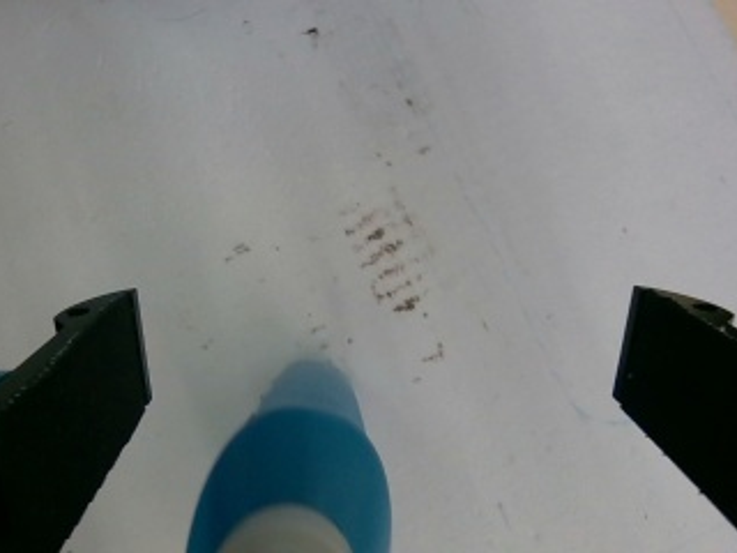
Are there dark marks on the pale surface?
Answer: Yes, there are dark brownish marks on the pale surface.
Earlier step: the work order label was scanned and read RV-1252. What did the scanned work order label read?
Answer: The work order label read RV-1252.
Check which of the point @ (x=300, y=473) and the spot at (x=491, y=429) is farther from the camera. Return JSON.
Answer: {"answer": "spot at (x=491, y=429)"}
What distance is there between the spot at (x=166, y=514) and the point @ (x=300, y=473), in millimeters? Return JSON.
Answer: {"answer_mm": 201}
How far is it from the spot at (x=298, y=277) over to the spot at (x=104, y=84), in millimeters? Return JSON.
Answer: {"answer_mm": 172}
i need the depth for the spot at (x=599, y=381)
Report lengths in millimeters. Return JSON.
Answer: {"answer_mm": 307}
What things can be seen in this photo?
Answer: A blue rounded object with a pale end, two black gripper fingers and a whitish surface with smudges are in view.
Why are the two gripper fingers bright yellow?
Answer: They aren't yellow; they're black.
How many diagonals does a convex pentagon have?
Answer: A convex pentagon has five diagonals.
